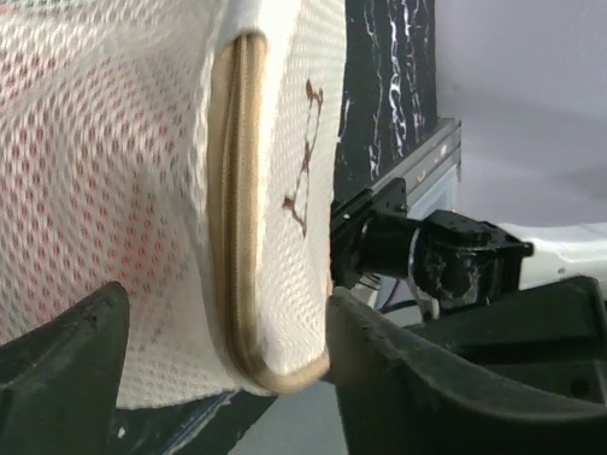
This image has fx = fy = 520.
<question>How far does the white laundry bag located at [77, 128] lie from the point of view of this shot? Answer in a sentence.</question>
<answer>The camera is 0.14 m from the white laundry bag located at [77, 128].</answer>
<question>what sideways move puts the gripper in line with the white laundry bag located at [77, 128]? Answer in a sentence.</question>
<answer>It comes to 0.04 m to the left.</answer>
<question>Under 0.02 m from my fingertips to the beige zipper located at [233, 157]?</question>
<answer>No.</answer>
